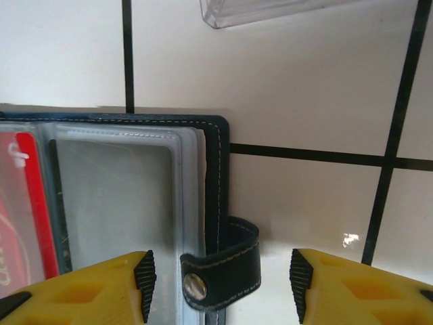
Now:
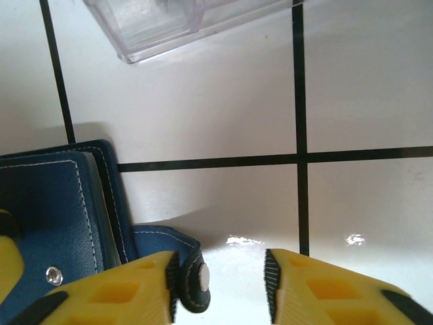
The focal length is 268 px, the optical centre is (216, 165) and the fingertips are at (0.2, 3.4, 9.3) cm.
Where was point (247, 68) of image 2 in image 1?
[350, 53]
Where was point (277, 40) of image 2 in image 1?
[392, 26]
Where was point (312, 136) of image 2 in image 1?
[406, 140]
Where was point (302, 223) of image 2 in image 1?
[372, 232]
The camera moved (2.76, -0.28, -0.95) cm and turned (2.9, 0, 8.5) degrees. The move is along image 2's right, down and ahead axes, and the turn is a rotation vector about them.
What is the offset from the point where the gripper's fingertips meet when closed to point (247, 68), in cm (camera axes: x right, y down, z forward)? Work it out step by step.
Match in image 1: (350, 53)
Lens distortion: small
With the camera's turn undone = (350, 53) rotated by (-2.9, 0, -8.5) degrees = (331, 51)
Parallax in x = 331 − 247 = 84 px
Pixels from centre = 331 − 216 = 115 px
Depth = (focal length × move right − pixels from centre × move ahead) ÷ parallax = (268 × 2.76 − 115 × (-0.95)) ÷ 84 = (739.68 − (-109.25)) ÷ 84 = 848.93 ÷ 84 = 10.1 cm
Right of the camera = (x − centre x) × depth ÷ focal length = (247 − 216) × 10.1 ÷ 268 = 1.2 cm
Down from the camera = (y − centre y) × depth ÷ focal length = (68 − 165) × 10.1 ÷ 268 = -3.7 cm
From the fingertips = (right, down, depth) − fingertips = (1.2, -3.7, 10.1) − (0.2, 3.4, 9.3) = (1.0, -7.1, 0.8) cm
Would closing now pinch that exact spot? no
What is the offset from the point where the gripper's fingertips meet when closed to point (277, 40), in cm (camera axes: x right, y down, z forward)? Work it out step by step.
Match in image 1: (392, 26)
Lens distortion: small
With the camera's turn undone = (392, 26) rotated by (-2.9, 0, -8.5) degrees = (366, 19)
Parallax in x = 366 − 277 = 89 px
Pixels from centre = 366 − 216 = 150 px
Depth = (focal length × move right − pixels from centre × move ahead) ÷ parallax = (268 × 2.76 − 150 × (-0.95)) ÷ 89 = (739.68 − (-142.5)) ÷ 89 = 882.18 ÷ 89 = 9.9 cm
Right of the camera = (x − centre x) × depth ÷ focal length = (277 − 216) × 9.9 ÷ 268 = 2.3 cm
Down from the camera = (y − centre y) × depth ÷ focal length = (40 − 165) × 9.9 ÷ 268 = -4.6 cm
From the fingertips = (right, down, depth) − fingertips = (2.3, -4.6, 9.9) − (0.2, 3.4, 9.3) = (2.1, -8.0, 0.6) cm
Would closing now pinch that exact spot? no
